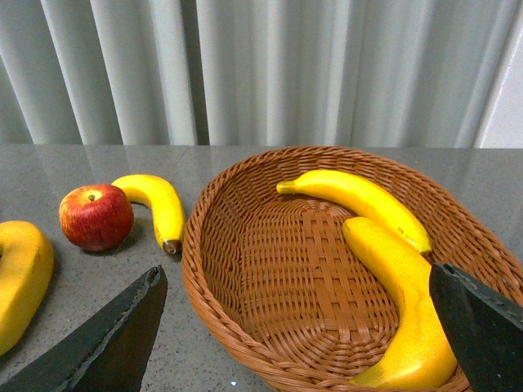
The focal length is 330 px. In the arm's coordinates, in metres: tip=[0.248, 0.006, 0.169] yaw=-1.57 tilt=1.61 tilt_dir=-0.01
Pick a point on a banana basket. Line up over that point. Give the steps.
Banana basket: at (276, 285)
Going straight down, the gripper lands: below the picture
Offset right in the picture ≈ 0.001 m
Offset up in the picture ≈ 0.147 m
Picture right, in the arm's axes = (cos(yaw), sin(yaw)) = (cos(-1.57), sin(-1.57)) = (0.001, -1.000)
Picture up, in the arm's axes = (-sin(yaw), cos(yaw)) = (1.000, 0.001)
Move = offset right × picture right + offset up × picture up = 0.001 × (0.001, -1.000) + 0.147 × (1.000, 0.001) = (0.147, -0.001) m
Goal = tip + move = (0.248, 0.006) + (0.147, -0.001) = (0.395, 0.005) m
Length of the move = √(0.147² + (-0.001)²) = 0.147 m
Lined up before the move (within 0.02 m)? 0.147 ≥ 0.02, so no
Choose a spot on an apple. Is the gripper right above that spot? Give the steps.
Apple: at (95, 212)
Going straight down, the gripper lands: below the picture
Offset right in the picture ≈ -0.179 m
Offset up in the picture ≈ 0.205 m
Picture right, in the arm's axes = (cos(yaw), sin(yaw)) = (cos(-1.57), sin(-1.57)) = (0.001, -1.000)
Picture up, in the arm's axes = (-sin(yaw), cos(yaw)) = (1.000, 0.001)
Move = offset right × picture right + offset up × picture up = -0.179 × (0.001, -1.000) + 0.205 × (1.000, 0.001) = (0.205, 0.179) m
Goal = tip + move = (0.248, 0.006) + (0.205, 0.179) = (0.453, 0.185) m
Length of the move = √(0.205² + 0.179²) = 0.272 m
Lined up (within 0.02 m)? 0.272 ≥ 0.02, so no
